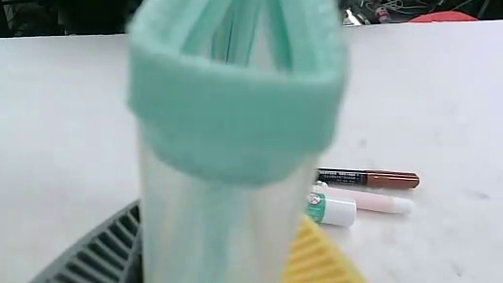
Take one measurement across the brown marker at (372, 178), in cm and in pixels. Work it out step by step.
Actual size ≈ 6.9 cm
Opposite edges: (318, 176), (418, 181)
Apparent size = √((418 - 318)² + (181 - 176)²) = 100 px
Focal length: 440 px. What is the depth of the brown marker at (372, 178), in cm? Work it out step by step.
Distance from the camera = focal length × actual size / apparent size = 440 × 6.9 / 100 = 30.4 cm
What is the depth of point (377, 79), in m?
0.422
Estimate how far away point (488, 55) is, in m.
0.455
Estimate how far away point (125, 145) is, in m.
0.351
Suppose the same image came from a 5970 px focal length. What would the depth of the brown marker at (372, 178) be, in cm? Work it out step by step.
Distance from the camera = focal length × actual size / apparent size = 5970 × 6.9 / 100 = 411.9 cm
